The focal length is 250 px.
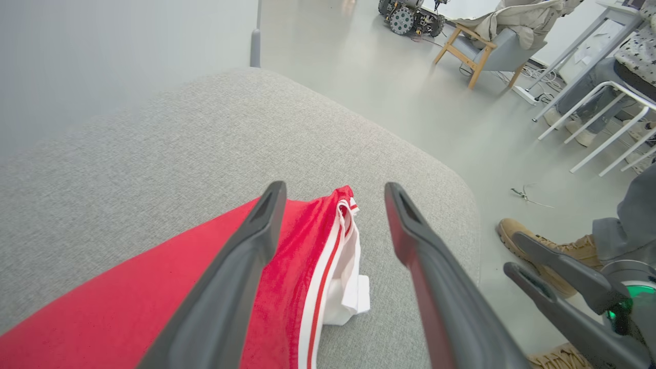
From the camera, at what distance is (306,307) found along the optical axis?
16.8 cm

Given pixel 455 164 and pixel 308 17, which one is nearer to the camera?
pixel 455 164

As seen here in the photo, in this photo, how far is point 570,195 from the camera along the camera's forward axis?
117.3 cm

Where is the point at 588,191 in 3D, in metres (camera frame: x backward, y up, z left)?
(-1.249, -0.079, -1.364)

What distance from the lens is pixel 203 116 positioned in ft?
1.063

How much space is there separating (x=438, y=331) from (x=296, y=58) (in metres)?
1.601

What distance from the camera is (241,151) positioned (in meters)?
0.297

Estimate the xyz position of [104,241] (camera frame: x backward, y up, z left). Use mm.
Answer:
(-188, -51, 175)

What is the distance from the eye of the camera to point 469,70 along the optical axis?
2.052 meters

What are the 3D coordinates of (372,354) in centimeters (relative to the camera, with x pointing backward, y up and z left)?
(-19.7, -14.3, -3.6)

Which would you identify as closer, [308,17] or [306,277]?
[306,277]

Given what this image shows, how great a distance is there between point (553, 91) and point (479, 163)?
6.077ft

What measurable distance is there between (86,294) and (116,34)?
606mm

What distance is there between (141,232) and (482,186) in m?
1.178

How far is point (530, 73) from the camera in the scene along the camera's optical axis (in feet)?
8.025

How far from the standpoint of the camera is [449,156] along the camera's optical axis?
114.9cm

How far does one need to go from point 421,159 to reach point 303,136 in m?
0.205

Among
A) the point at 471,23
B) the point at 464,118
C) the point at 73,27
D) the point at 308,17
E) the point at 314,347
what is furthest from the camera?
the point at 308,17

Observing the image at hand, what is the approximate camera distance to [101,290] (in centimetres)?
16.1

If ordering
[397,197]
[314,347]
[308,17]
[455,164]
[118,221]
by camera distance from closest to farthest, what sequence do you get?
[397,197]
[314,347]
[118,221]
[455,164]
[308,17]

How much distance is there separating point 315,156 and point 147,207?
0.192 meters

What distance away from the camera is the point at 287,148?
32.5 cm

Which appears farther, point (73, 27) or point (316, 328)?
point (73, 27)
